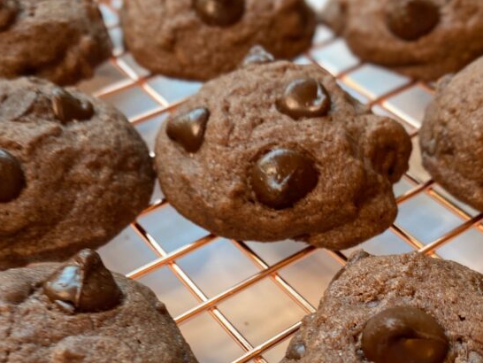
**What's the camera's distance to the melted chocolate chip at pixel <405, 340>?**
approximately 14.2 cm

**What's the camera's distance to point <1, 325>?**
approximately 14.6 cm

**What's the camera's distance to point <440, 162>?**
approximately 18.3 cm

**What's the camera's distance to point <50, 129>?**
approximately 17.2 cm

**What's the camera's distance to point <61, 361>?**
approximately 14.3 cm

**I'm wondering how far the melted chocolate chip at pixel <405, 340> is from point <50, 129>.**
approximately 6.8 cm

